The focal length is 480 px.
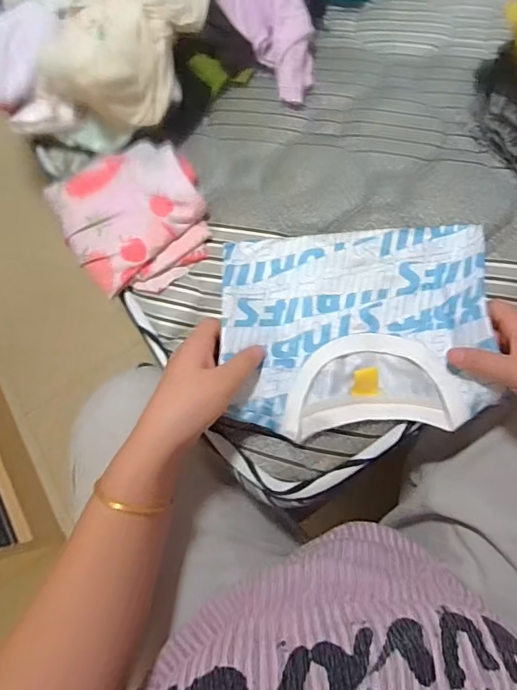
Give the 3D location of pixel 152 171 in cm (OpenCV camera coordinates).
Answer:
(-11.4, -19.4, 52.3)

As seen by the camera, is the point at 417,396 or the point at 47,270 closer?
the point at 417,396

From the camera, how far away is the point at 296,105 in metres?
0.571

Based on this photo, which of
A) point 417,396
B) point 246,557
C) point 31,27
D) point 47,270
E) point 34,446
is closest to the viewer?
point 417,396

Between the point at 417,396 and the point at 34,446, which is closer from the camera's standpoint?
the point at 417,396

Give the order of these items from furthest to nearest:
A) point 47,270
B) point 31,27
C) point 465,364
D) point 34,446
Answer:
point 47,270 > point 34,446 > point 31,27 > point 465,364

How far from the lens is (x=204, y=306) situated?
554 mm

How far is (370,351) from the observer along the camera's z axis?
48.7 centimetres

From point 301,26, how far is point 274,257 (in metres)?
0.309

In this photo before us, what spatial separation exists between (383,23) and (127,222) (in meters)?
0.441

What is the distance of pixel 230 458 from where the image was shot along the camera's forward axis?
0.507 meters

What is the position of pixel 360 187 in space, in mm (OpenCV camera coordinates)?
(120, -188, 534)

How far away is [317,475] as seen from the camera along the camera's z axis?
0.490 m

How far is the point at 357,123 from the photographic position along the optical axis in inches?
21.92

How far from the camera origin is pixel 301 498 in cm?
49.4

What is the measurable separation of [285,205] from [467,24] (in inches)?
14.07

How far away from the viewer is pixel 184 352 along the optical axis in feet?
1.467

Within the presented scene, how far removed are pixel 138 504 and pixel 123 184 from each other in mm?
335

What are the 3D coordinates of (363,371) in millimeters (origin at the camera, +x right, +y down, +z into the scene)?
(107, 23, 478)

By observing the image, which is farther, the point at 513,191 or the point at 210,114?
the point at 210,114

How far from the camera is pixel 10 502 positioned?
99.0cm

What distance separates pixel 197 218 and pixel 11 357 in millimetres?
779

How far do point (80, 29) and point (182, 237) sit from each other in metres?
0.266
